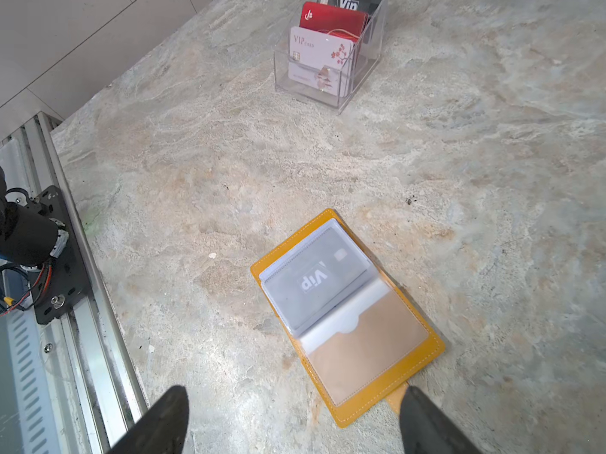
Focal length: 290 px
In which horizontal direction in the image should the gripper be moved to increase its clearance from the white VIP card at (323, 53)?

Left

what move in the camera's directions, left/right, up/down and forward/back, gets the white VIP card at (323, 53) to where the red credit card at (334, 21) is? I need it in meters.

Right 0.013 m, up 0.032 m, back 0.006 m

